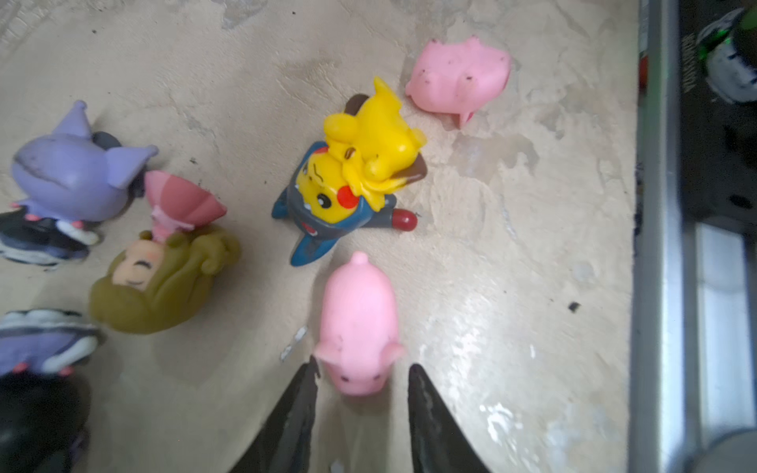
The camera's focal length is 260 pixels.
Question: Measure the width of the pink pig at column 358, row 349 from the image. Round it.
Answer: 3 cm

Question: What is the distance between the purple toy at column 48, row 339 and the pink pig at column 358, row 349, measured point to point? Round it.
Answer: 11 cm

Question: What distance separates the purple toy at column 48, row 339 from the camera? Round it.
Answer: 9 cm

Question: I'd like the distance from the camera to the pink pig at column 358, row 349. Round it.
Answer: 9 cm

